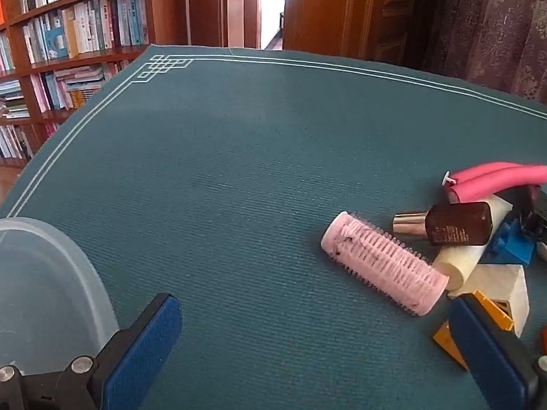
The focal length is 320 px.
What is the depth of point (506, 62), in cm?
45.6
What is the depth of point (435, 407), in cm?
12.8
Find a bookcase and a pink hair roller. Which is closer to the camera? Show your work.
Bookcase: pixel (154, 21), depth ≈ 77.0 cm
Pink hair roller: pixel (359, 246), depth ≈ 16.5 cm
Compare the depths: 16.5 < 77.0
Closer to the camera: pink hair roller
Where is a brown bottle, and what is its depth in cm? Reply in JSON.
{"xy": [449, 222], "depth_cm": 16.8}
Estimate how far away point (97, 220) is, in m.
0.189
